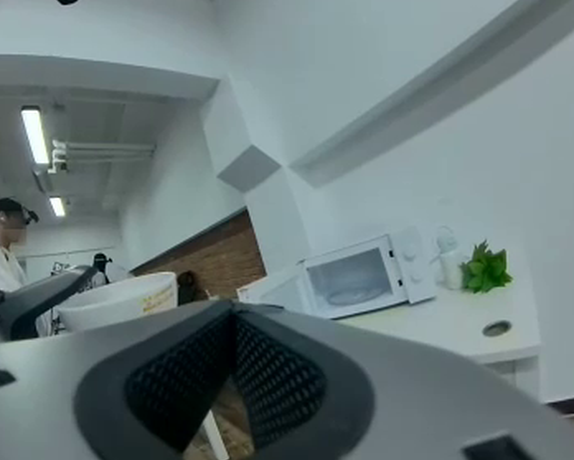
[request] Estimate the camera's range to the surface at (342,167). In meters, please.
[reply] 1.23 m
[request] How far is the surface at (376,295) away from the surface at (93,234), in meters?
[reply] 5.51 m
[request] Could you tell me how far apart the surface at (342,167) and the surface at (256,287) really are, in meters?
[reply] 0.80 m
